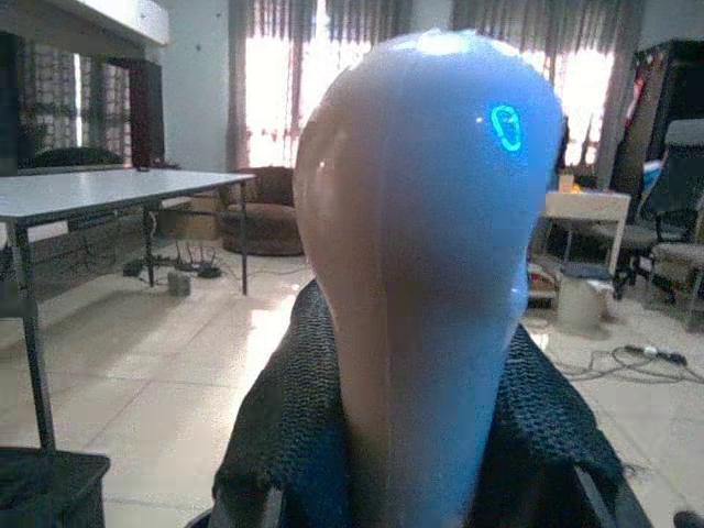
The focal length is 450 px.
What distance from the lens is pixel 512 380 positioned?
6.3 cm

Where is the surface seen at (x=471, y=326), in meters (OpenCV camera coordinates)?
(0.014, 0.007, 0.056)

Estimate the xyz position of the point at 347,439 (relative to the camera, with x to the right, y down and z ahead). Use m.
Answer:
(-0.001, 0.024, 0.062)

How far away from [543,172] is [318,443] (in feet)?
0.154

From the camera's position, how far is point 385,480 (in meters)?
0.061

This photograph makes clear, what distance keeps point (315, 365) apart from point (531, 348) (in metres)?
0.033

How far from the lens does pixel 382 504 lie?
0.070m

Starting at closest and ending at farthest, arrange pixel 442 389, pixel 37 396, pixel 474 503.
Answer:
pixel 442 389
pixel 474 503
pixel 37 396

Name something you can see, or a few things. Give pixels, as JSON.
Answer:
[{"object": "broom handle", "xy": [430, 252]}]

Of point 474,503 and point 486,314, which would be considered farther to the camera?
point 474,503

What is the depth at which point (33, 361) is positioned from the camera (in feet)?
3.165

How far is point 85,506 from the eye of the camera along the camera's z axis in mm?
793

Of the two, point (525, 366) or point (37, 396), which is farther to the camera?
point (37, 396)

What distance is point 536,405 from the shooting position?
60mm

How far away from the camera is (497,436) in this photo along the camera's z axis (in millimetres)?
61

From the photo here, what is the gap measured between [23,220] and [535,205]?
1069mm

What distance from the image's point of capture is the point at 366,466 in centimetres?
6.2
